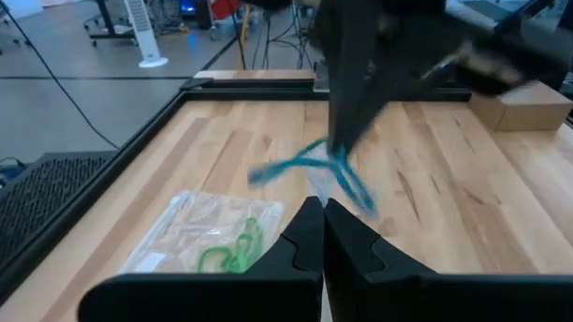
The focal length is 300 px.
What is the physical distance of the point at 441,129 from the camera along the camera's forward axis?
1.700 feet

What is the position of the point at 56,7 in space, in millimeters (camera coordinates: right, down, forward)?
(-3808, -2553, 5084)

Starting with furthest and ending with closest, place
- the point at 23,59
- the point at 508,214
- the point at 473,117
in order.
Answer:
1. the point at 23,59
2. the point at 473,117
3. the point at 508,214

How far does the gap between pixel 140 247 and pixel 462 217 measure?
382 mm

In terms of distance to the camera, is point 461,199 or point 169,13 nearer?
point 461,199

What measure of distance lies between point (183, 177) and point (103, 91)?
287.4 cm

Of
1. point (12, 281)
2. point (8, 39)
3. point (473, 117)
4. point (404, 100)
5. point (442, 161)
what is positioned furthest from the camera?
point (8, 39)

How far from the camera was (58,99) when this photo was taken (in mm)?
2725

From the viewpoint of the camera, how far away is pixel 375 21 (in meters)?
0.149

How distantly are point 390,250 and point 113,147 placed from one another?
2.267 metres

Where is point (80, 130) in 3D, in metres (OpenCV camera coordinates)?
(-1.492, -0.221, 2.224)

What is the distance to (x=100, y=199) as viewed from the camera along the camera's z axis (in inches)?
16.99

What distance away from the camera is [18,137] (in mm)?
2207

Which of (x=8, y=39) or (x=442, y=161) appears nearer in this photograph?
(x=442, y=161)

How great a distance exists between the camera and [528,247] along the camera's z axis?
0.316 metres

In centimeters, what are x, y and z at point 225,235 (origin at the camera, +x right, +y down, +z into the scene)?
(-7.2, 8.8, 36.1)

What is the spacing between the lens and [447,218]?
35.7cm

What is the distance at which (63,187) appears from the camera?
27.42 inches

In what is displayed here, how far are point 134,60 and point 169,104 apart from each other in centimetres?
341.0

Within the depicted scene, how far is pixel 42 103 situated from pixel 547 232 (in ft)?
11.194

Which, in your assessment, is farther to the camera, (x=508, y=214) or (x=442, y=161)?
(x=442, y=161)

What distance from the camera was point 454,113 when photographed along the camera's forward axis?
1.826ft
